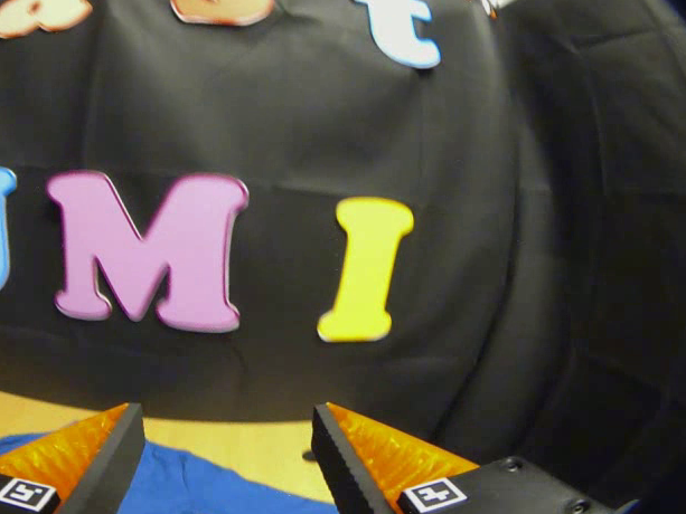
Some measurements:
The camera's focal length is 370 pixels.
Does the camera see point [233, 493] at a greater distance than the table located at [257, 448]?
no
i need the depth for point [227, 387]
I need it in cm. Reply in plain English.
Roughly 67.7 centimetres from the viewpoint.
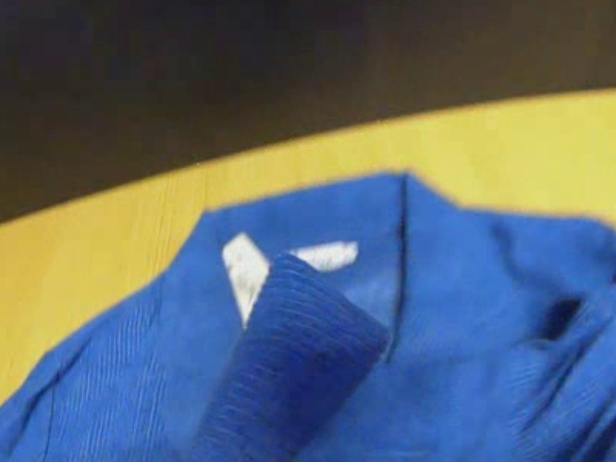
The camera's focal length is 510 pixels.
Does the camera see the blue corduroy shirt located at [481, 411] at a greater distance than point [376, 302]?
no
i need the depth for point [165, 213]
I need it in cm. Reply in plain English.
Roughly 39.0 centimetres from the viewpoint.
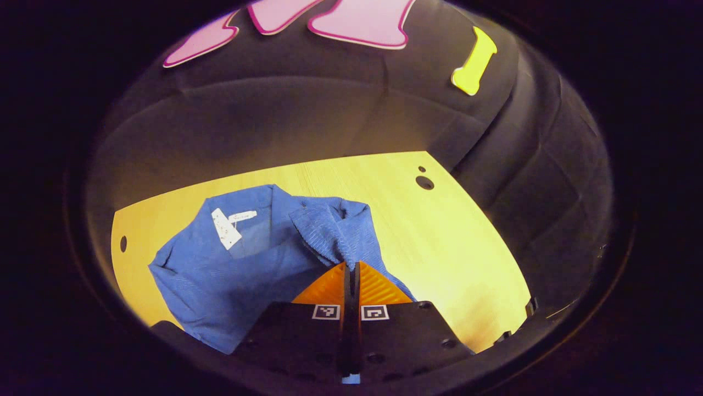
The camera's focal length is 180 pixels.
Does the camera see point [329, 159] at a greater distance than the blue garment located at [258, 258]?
yes
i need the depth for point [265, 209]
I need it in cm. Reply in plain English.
Roughly 30.7 centimetres from the viewpoint.
